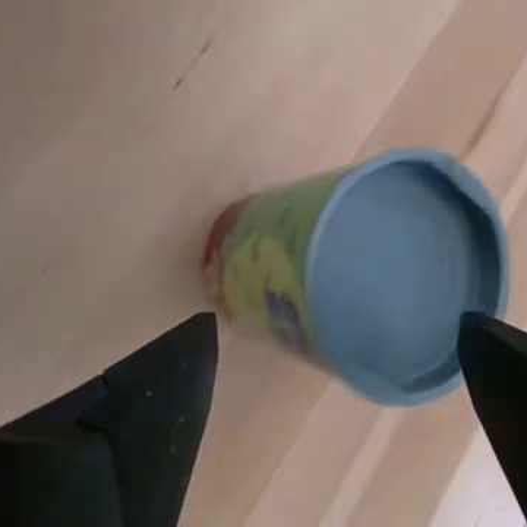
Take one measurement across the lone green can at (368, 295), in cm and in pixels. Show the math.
Physical span ≈ 6.2 cm
Opposite edges: (329, 172), (403, 406)
Span in pixels = sqrt((403 - 329)^2 + (406 - 172)^2) = 245 px
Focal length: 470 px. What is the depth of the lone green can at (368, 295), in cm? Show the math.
Distance from the camera = focal length * physical span / span in pixels = 470 * 6.2 / 245 = 11.9 cm
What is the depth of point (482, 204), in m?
0.130
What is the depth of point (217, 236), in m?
0.173
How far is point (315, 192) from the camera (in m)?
0.120
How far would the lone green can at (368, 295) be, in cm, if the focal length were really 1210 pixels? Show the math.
Distance from the camera = focal length * physical span / span in pixels = 1210 * 6.2 / 245 = 30.6 cm
